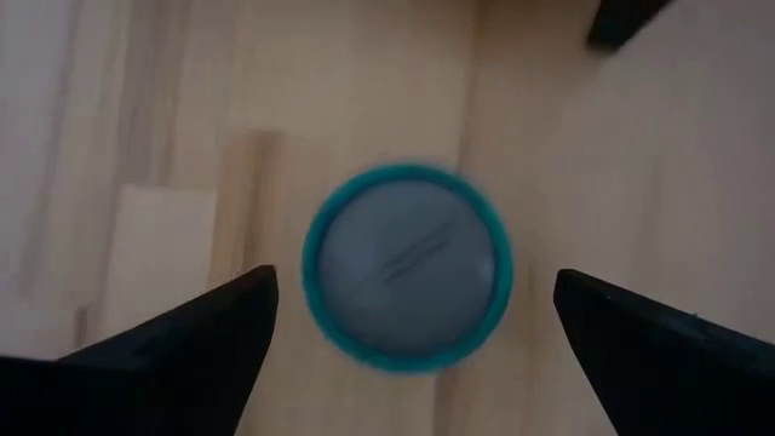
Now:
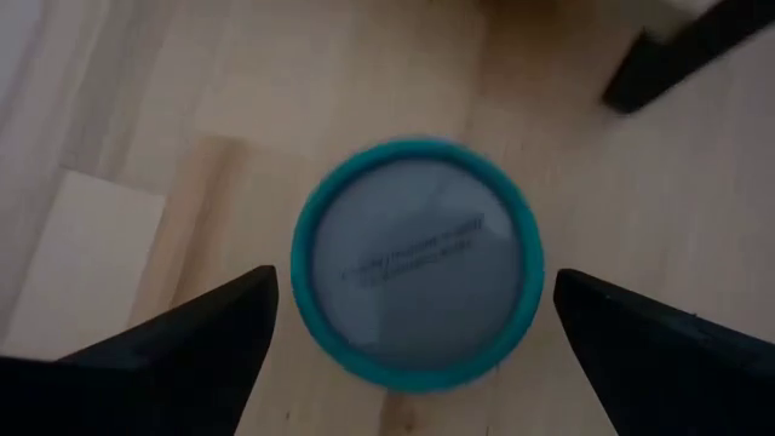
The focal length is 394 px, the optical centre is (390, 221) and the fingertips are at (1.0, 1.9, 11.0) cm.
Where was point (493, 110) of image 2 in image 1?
[490, 75]
